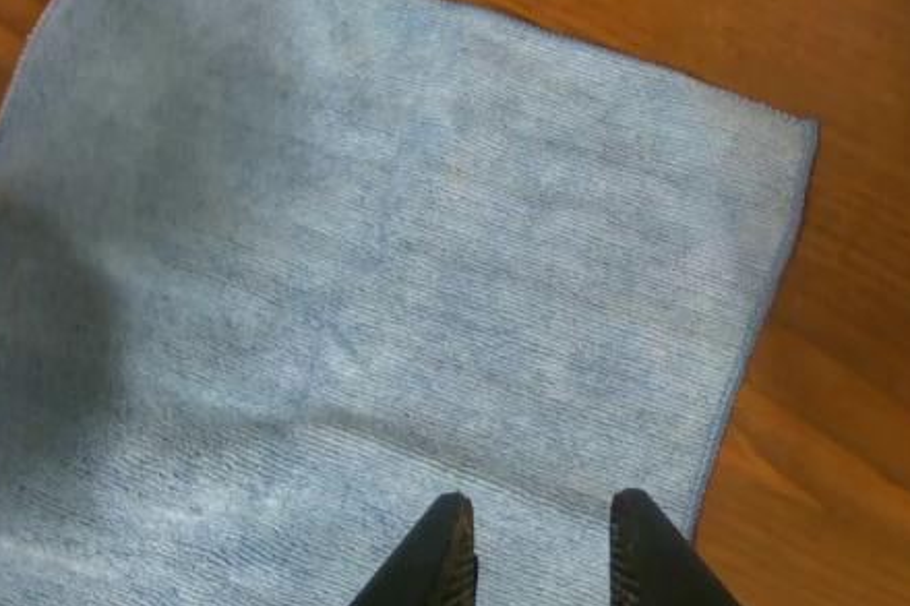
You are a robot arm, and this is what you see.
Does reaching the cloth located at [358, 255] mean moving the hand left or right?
Left
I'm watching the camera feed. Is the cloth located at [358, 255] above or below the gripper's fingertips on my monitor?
Above
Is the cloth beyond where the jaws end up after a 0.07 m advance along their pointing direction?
Yes
